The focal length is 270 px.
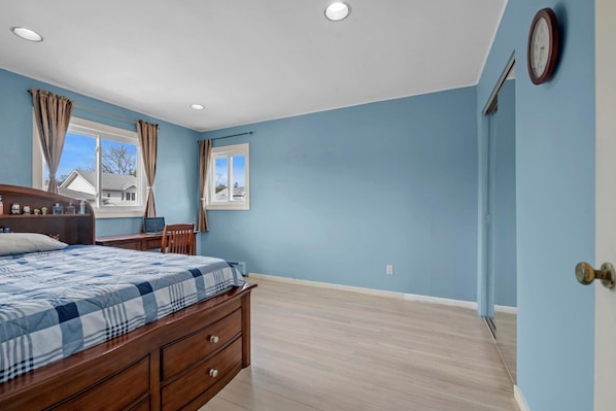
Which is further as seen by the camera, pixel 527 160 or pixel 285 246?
pixel 285 246

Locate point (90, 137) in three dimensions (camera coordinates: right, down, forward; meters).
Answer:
(-2.74, -0.85, 3.36)

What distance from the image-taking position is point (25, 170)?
2705 millimetres

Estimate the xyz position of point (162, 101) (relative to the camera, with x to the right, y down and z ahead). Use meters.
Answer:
(-1.89, -1.34, 3.50)

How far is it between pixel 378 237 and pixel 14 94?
13.8 feet

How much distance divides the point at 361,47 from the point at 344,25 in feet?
1.16

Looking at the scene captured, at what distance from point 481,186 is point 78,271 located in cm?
347

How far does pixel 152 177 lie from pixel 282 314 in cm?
273

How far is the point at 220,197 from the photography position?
479 cm

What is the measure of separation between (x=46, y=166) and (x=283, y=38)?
113 inches

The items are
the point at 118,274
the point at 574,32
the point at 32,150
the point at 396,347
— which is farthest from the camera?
the point at 32,150

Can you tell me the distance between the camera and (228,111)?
392 centimetres

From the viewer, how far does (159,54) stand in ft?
7.93

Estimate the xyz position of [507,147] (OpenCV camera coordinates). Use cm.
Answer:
(158, -46, 224)

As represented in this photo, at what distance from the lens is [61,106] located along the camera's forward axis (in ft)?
9.56

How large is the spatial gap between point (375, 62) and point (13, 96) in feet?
11.6

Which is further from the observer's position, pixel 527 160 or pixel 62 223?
pixel 62 223

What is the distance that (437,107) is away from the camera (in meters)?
3.29

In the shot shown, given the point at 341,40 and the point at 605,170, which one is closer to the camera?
the point at 605,170

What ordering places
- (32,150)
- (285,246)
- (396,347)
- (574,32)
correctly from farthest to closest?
(285,246)
(32,150)
(396,347)
(574,32)

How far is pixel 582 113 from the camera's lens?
0.97 meters

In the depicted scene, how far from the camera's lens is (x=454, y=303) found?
3183mm

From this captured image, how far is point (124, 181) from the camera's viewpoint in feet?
12.3
